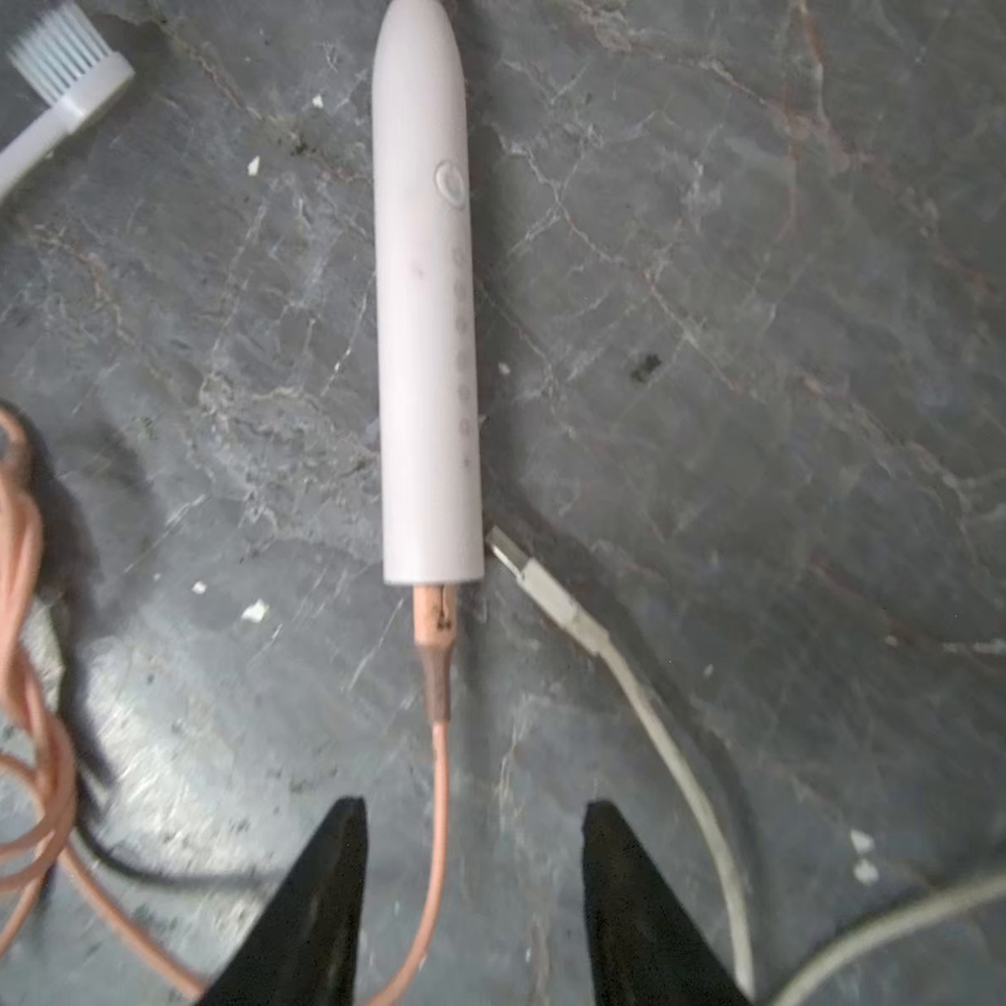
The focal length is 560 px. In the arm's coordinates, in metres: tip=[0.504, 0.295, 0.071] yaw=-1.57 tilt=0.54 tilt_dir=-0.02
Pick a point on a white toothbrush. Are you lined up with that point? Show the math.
White toothbrush: pixel (420, 99)
Going straight down, the gripper lands at: (483, 729)
Offset right in the picture ≈ -0.016 m
Offset up in the picture ≈ 0.141 m
Picture right, in the arm's axes = (cos(yaw), sin(yaw)) = (cos(-1.57), sin(-1.57)) = (0.001, -1.000)
Picture up, in the arm's axes = (-sin(yaw), cos(yaw)) = (1.000, 0.001)
Move = offset right · picture right + offset up · picture up = -0.016 · (0.001, -1.000) + 0.141 · (1.000, 0.001) = (0.141, 0.016) m
New position = tip + move = (0.504, 0.295) + (0.141, 0.016) = (0.645, 0.311) m
Length of the move = √(0.141² + 0.016²) = 0.142 m
Lined up (within 0.02 m)? 0.142 ≥ 0.02, so no
